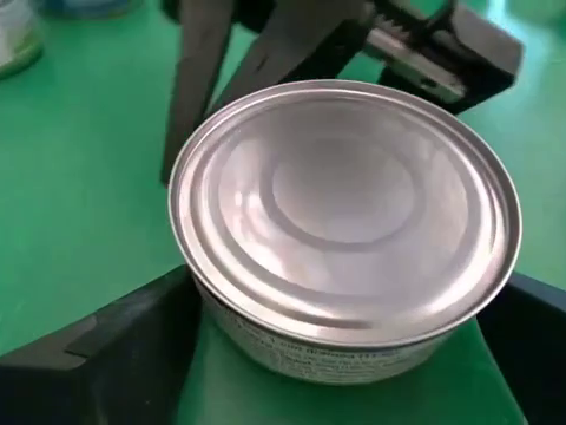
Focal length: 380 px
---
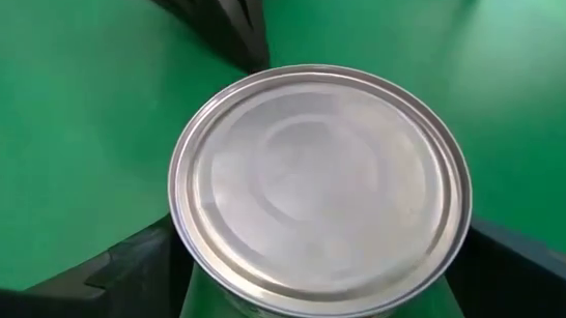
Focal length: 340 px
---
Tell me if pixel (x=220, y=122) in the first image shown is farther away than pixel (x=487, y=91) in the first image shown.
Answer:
no
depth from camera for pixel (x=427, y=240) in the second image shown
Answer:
~8.1 cm
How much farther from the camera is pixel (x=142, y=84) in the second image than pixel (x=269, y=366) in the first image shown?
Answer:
8.1 cm
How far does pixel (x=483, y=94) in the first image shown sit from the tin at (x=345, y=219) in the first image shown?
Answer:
~8.2 cm
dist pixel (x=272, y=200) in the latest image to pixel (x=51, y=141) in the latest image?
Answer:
~12.1 cm
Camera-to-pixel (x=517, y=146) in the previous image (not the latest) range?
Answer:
~17.1 cm
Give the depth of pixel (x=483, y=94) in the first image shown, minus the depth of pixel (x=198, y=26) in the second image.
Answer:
-2.6 cm
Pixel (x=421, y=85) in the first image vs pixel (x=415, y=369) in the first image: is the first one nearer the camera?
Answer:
no
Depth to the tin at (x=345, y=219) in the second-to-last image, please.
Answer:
~8.4 cm
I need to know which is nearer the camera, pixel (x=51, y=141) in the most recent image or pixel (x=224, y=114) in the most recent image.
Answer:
pixel (x=224, y=114) in the most recent image
